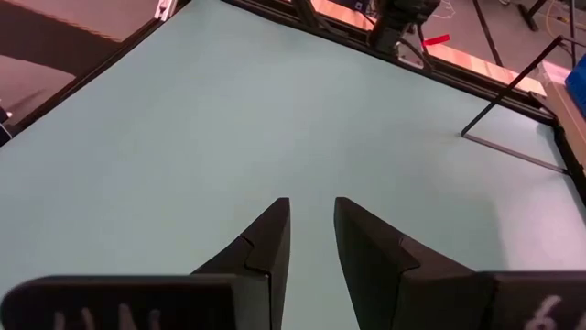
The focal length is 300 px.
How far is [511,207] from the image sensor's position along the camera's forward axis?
0.42 meters

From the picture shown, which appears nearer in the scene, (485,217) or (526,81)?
(485,217)

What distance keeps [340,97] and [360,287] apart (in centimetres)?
42.4

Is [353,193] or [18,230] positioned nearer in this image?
[18,230]

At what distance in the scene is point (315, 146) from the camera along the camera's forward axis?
0.40 metres

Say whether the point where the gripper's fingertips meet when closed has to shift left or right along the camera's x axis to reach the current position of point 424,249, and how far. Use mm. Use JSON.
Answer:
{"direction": "right", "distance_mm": 19}

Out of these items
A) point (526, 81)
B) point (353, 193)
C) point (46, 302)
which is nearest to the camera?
point (46, 302)

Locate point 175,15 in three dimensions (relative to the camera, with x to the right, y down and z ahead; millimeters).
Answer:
(-198, -254, 503)

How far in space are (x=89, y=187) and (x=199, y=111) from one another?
15.4cm

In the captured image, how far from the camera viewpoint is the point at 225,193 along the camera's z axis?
1.062ft

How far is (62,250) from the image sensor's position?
9.96 inches

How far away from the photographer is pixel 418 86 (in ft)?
1.80

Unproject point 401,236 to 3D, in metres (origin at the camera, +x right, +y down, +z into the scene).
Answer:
(0.027, 0.018, 0.074)

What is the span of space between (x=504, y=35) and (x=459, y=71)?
3.50m

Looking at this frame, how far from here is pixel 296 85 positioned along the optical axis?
0.47 meters

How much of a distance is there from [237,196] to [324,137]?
6.07 inches

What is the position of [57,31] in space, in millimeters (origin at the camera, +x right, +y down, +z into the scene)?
(-1186, -674, 1492)

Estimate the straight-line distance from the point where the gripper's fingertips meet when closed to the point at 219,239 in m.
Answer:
0.21

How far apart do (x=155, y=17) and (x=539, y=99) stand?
0.74 metres

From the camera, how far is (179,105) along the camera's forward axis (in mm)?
383

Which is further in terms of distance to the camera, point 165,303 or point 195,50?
point 195,50

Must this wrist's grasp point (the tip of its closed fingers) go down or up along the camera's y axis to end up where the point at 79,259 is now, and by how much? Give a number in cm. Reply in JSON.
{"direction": "down", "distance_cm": 6.2}

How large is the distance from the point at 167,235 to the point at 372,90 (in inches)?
15.49

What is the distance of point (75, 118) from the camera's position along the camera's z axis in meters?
0.33

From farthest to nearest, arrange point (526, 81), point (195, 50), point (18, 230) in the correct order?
point (526, 81) → point (195, 50) → point (18, 230)

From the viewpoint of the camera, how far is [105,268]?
0.25 meters

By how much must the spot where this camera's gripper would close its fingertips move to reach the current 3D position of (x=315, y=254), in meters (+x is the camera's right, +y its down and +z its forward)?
(0.014, 0.074, 0.199)
